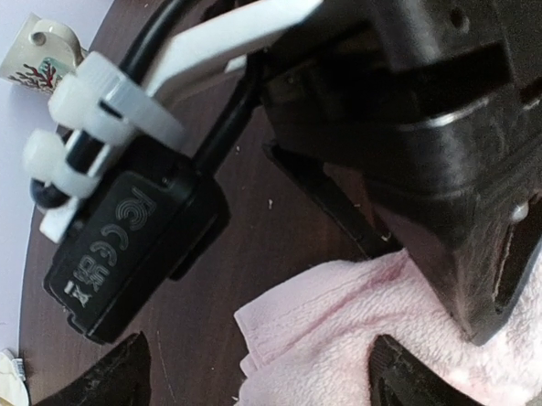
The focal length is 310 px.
Query: which side of the image does the pink towel located at (x=311, y=328) need to move toward to line up with the gripper?
(A) left (B) right
Result: (A) left
Query: To get to the mug, which way along the depth axis does the pink towel located at (x=311, y=328) move, closer to the camera or farther from it?
(A) farther (B) closer
Result: (A) farther
Query: In this image, would the mug be right or left of the pink towel located at (x=311, y=328)?
(A) right (B) left
Result: (B) left
